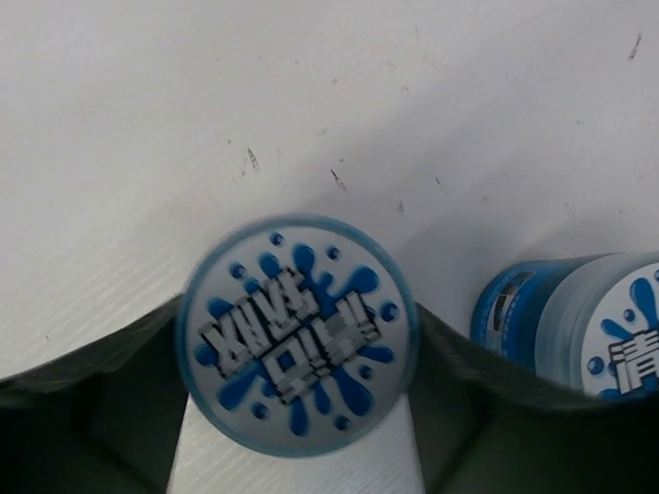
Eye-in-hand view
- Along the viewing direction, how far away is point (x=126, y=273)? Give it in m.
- 0.181 m
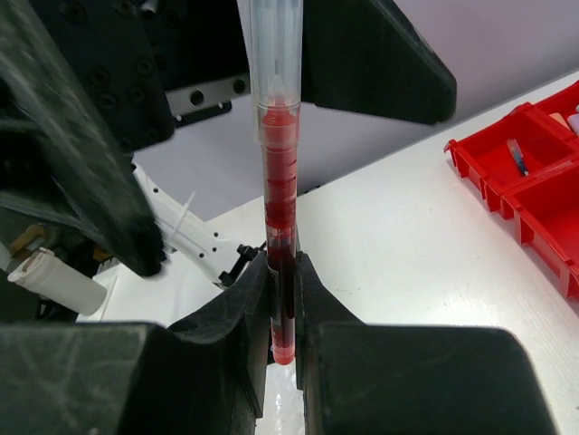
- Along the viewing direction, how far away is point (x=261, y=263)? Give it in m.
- 0.127 m
